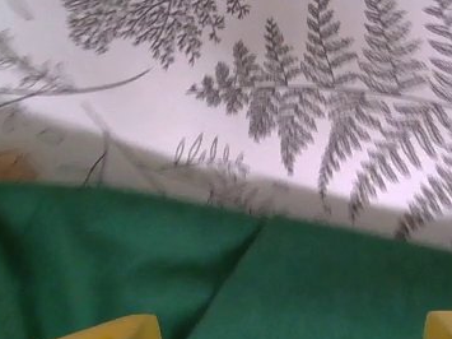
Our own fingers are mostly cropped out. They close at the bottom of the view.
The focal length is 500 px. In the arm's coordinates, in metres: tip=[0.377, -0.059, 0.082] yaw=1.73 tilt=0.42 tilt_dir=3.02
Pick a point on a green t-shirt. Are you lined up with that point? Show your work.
Green t-shirt: pixel (292, 331)
Where the gripper would land: (269, 265)
Gap right in the picture: about 0.006 m
Gap up in the picture: about -0.019 m
Picture right, in the arm's axes = (cos(yaw), sin(yaw)) = (cos(1.73), sin(1.73)) = (-0.159, 0.987)
Picture up, in the arm's axes = (-sin(yaw), cos(yaw)) = (-0.987, -0.159)
Move = gap right * picture right + gap up * picture up = 0.006 * (-0.159, 0.987) + (-0.019) * (-0.987, -0.159) = (0.018, 0.009) m
New position = tip + move = (0.377, -0.059) + (0.018, 0.009) = (0.395, -0.050) m
Distance to move = sqrt(0.018^2 + 0.009^2) = 0.02012 m
Lined up (within 0.02 m)? 0.02012 >= 0.02, so no
